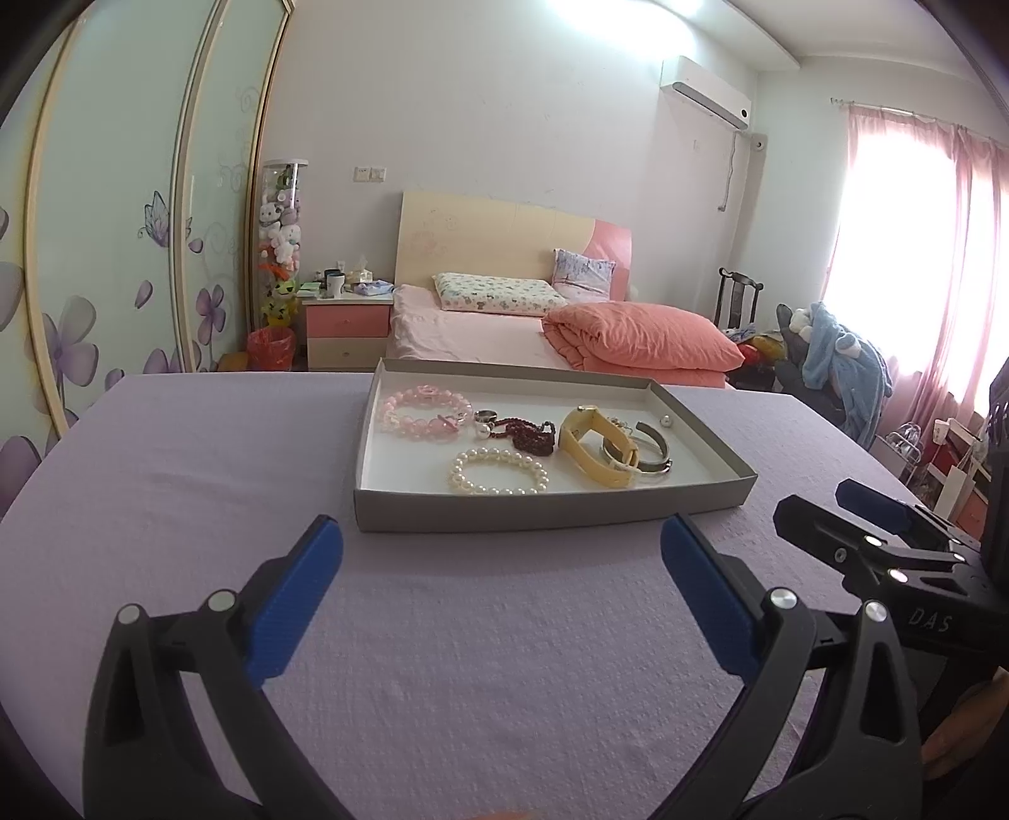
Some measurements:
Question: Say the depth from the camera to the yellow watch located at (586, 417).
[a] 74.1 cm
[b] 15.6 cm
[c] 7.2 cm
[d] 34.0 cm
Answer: d

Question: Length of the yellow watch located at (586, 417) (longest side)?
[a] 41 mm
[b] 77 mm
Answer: b

